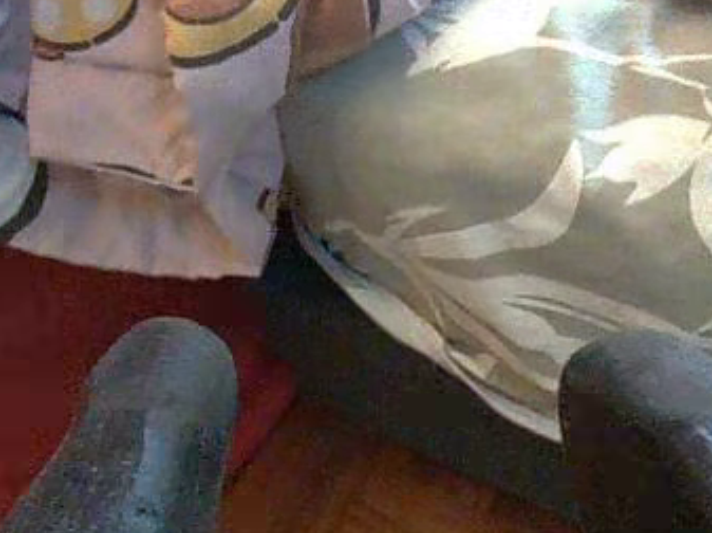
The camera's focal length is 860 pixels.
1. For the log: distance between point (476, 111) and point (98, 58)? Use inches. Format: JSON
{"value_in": 6.3}
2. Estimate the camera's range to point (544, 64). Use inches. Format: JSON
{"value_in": 13.6}
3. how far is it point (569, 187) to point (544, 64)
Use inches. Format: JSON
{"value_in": 1.9}
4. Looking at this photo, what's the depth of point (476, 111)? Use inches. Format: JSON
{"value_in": 14.0}
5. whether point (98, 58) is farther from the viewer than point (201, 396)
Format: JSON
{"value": true}
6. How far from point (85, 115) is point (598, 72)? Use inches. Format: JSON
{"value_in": 8.5}
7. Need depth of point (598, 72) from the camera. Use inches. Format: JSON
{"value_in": 13.3}
